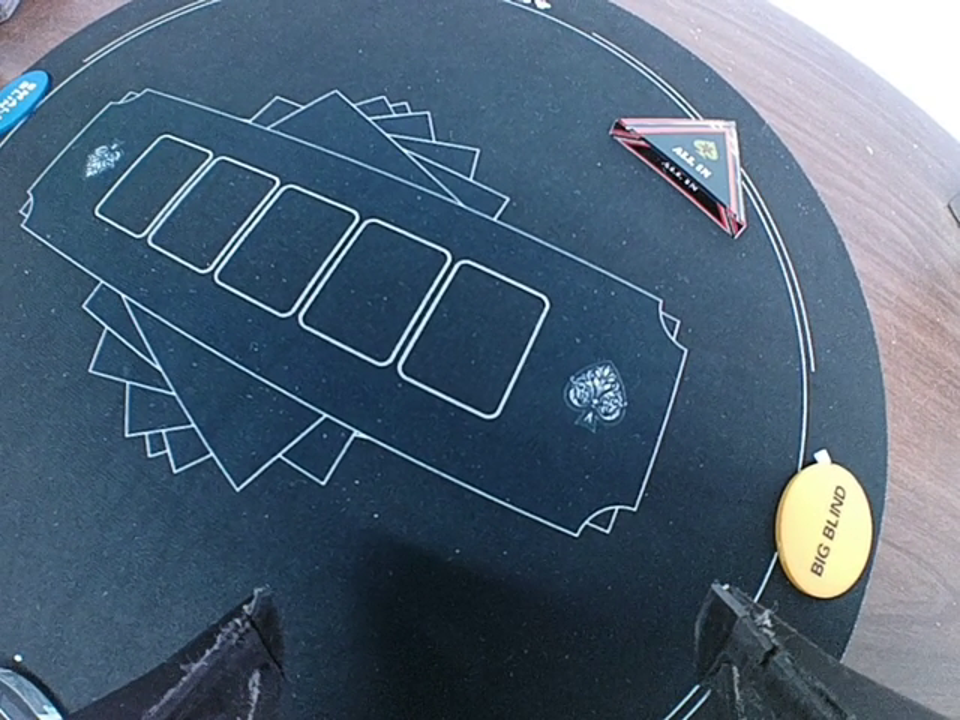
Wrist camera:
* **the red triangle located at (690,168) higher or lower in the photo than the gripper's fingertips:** higher
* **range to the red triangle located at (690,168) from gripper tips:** 186 millimetres
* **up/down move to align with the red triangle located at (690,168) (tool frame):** up by 82 millimetres
